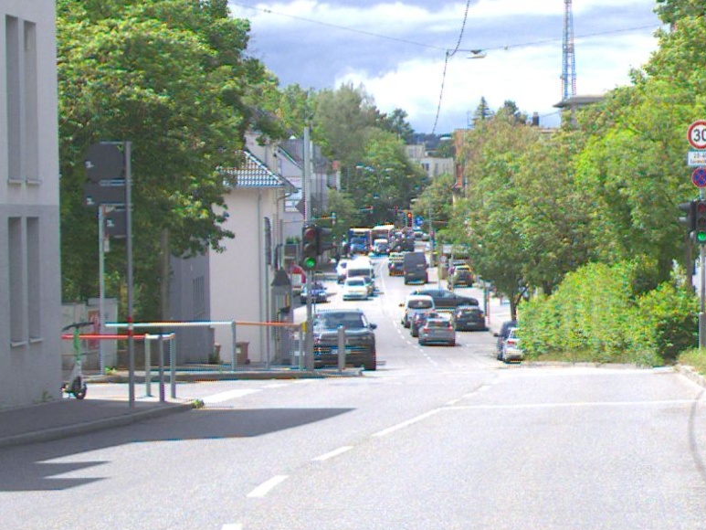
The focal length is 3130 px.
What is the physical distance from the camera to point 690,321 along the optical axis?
66356 millimetres

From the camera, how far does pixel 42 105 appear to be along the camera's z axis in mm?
45214

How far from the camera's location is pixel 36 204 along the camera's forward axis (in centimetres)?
4420

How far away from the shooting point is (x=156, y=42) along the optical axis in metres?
65.0

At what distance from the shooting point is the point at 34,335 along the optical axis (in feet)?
144
